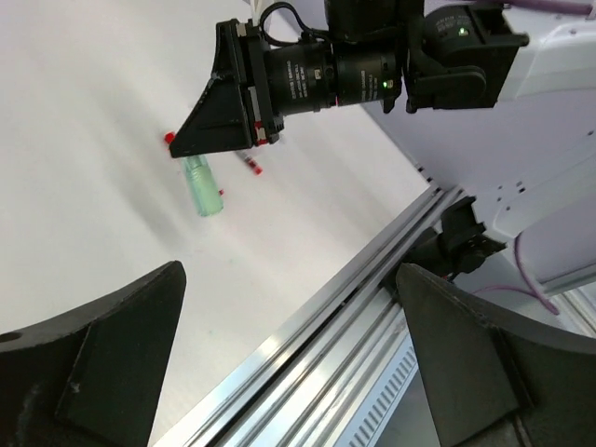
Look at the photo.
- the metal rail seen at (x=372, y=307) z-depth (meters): 0.52
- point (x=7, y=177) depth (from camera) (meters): 0.36
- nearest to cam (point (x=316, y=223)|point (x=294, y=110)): point (x=294, y=110)
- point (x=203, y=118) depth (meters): 0.32
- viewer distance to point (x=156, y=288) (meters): 0.12
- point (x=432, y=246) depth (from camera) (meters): 0.55
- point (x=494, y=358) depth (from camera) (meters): 0.08
